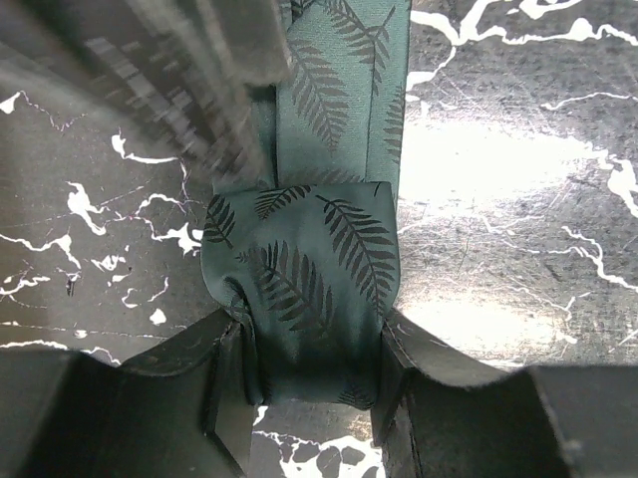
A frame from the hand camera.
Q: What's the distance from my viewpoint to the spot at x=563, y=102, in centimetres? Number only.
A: 14.0
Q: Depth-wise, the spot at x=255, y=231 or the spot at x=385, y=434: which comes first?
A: spot at x=385, y=434
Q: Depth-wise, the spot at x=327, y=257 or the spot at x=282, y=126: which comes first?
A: spot at x=327, y=257
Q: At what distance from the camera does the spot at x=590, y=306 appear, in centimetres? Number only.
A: 15.1
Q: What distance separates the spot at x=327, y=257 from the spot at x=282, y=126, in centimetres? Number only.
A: 5.8
